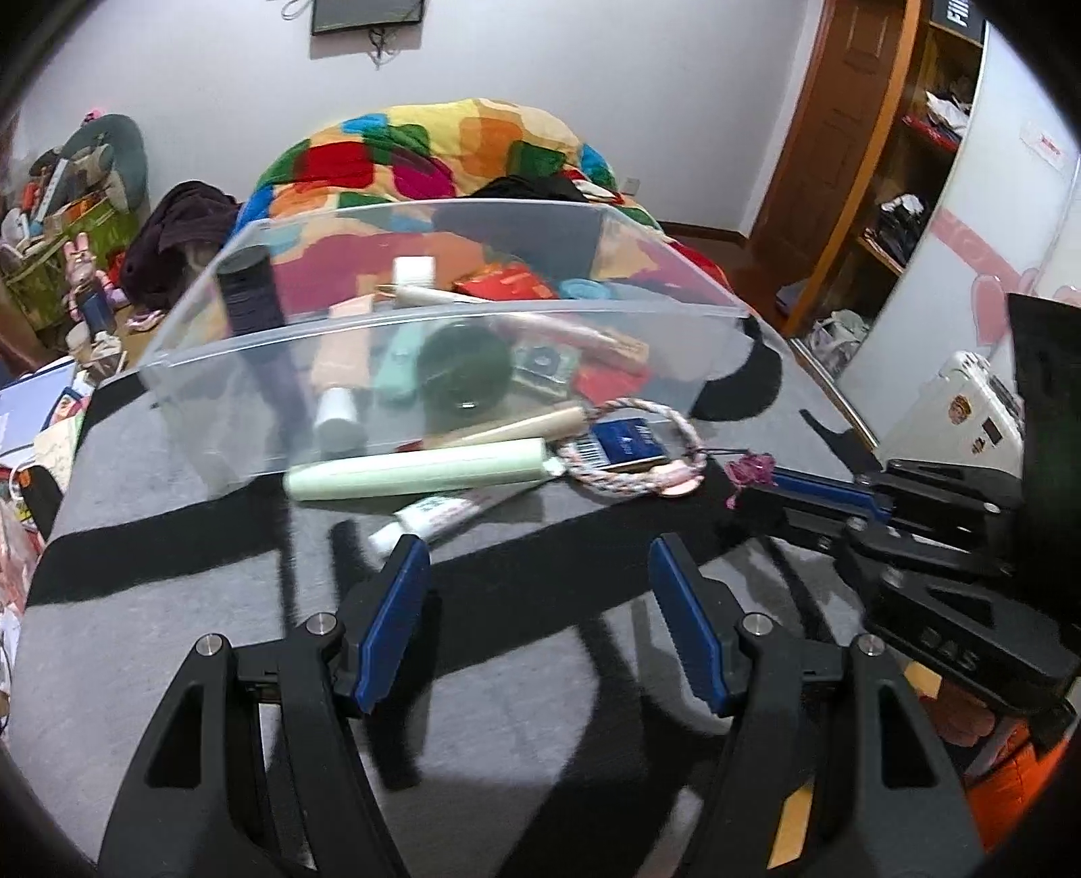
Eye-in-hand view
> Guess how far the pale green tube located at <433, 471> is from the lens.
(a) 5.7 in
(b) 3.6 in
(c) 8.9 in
a
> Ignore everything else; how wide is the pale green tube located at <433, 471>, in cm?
1.5 cm
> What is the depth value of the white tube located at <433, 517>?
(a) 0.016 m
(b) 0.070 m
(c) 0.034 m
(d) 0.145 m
d
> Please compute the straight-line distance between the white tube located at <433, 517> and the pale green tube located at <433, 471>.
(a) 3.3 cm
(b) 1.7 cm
b
